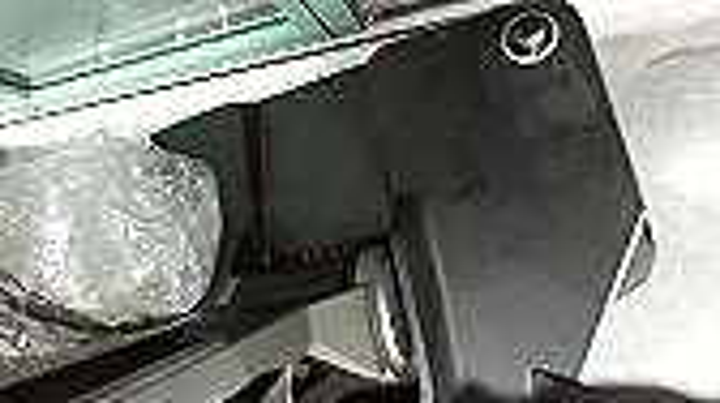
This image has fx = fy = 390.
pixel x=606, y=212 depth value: 0.352m
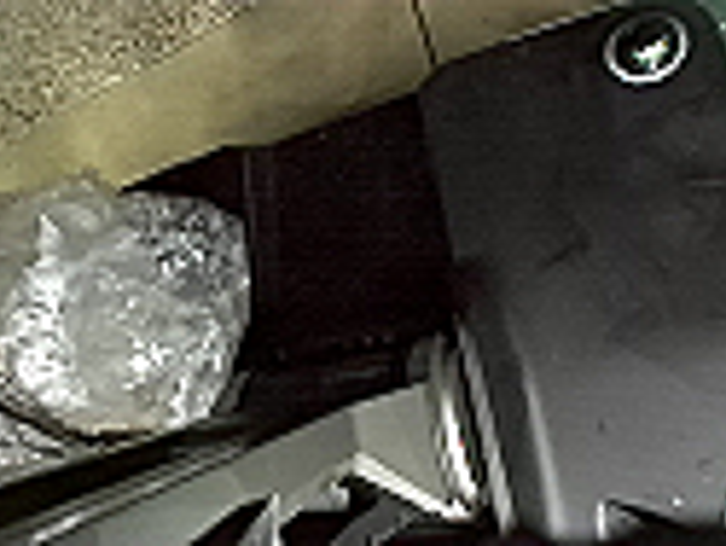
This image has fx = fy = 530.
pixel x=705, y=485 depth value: 0.331m
